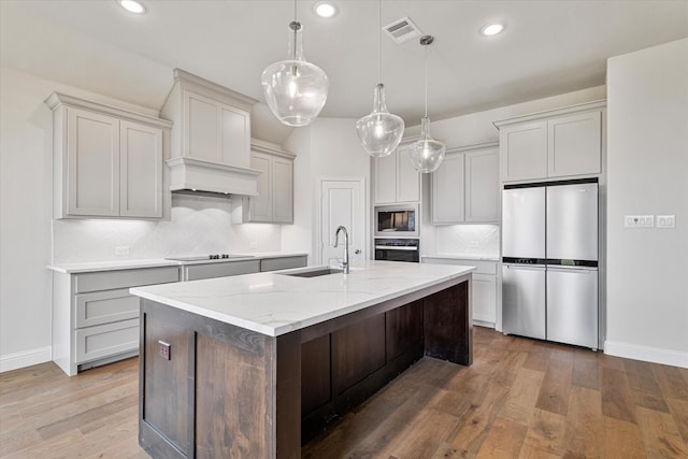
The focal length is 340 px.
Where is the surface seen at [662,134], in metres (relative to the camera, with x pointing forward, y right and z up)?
(3.08, 2.91, 0.86)

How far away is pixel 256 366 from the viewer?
1.26m

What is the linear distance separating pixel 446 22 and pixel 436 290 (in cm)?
216

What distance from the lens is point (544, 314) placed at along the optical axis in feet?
12.0

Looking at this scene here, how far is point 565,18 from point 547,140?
4.39ft

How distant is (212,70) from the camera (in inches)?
141

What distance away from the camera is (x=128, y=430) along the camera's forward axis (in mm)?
2049

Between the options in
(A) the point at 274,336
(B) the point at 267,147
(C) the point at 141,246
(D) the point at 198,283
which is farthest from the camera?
(B) the point at 267,147

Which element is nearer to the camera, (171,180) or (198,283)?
(198,283)

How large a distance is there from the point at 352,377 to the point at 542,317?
8.23ft

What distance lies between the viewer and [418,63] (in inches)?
136

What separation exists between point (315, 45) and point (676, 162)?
135 inches

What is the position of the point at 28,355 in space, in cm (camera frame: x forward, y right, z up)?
(306, -287, -114)

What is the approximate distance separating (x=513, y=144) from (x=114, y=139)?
4.26 metres

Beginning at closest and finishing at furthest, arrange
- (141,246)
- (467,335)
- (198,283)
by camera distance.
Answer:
(198,283), (467,335), (141,246)

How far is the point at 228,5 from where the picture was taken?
2.57m

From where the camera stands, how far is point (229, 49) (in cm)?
319

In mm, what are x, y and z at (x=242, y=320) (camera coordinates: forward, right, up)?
(1243, -375, -337)

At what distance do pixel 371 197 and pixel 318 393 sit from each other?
3.48m

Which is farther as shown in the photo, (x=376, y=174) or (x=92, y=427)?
(x=376, y=174)

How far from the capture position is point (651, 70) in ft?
10.3

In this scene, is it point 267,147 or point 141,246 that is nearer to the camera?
point 141,246

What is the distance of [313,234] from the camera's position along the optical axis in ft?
16.2
